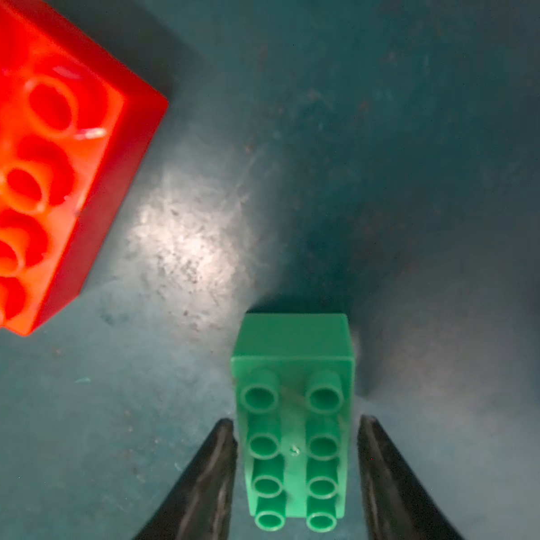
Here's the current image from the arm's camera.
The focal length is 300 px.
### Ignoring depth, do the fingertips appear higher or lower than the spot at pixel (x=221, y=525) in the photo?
higher

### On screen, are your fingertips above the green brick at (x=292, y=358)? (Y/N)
N

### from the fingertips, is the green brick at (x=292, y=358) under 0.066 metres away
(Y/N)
Y

